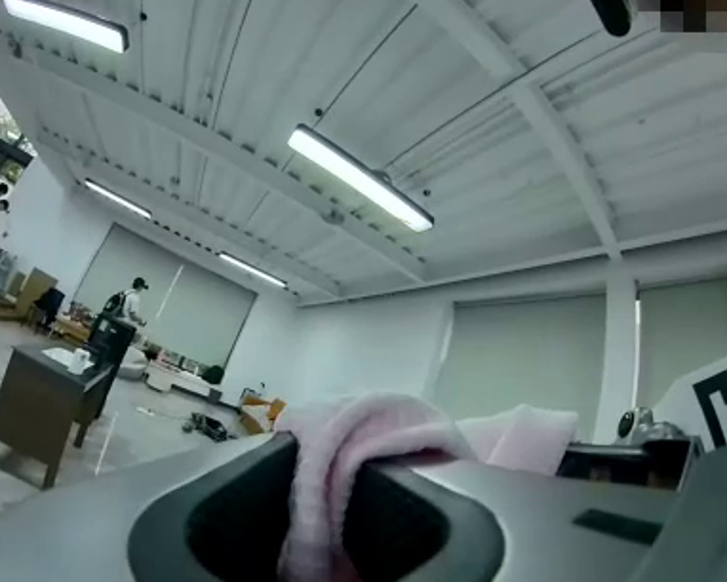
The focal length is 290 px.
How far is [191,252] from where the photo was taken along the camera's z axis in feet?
14.93

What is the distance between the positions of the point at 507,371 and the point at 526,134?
191.3 centimetres

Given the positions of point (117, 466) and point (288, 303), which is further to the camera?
point (288, 303)

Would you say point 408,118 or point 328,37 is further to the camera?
point 408,118

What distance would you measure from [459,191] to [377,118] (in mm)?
853

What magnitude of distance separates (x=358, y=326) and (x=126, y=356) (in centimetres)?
407.8

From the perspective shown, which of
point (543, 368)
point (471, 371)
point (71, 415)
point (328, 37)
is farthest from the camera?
point (471, 371)

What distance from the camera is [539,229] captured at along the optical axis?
7.460ft

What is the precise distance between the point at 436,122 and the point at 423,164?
38.4cm

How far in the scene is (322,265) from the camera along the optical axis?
438.6cm

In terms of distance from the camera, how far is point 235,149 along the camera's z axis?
7.355 ft

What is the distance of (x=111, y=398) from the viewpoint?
2646 mm

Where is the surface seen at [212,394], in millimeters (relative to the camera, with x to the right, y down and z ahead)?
(-2946, 2109, 5029)

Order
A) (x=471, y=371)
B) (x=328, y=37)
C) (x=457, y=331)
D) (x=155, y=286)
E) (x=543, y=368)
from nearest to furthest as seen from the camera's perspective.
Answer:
(x=328, y=37) < (x=543, y=368) < (x=471, y=371) < (x=457, y=331) < (x=155, y=286)

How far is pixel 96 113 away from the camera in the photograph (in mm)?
2045

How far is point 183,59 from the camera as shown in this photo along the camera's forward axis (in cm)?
148.3

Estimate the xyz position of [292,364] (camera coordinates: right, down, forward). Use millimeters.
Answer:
(-1348, 1430, 5338)

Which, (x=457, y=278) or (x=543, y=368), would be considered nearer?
(x=543, y=368)

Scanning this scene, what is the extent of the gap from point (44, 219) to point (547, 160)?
6.62m

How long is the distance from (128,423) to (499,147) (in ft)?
13.69

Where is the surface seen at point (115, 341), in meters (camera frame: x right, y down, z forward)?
(-2.314, 0.497, 2.082)

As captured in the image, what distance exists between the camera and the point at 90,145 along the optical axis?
2614 mm

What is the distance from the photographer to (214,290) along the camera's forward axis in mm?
4854
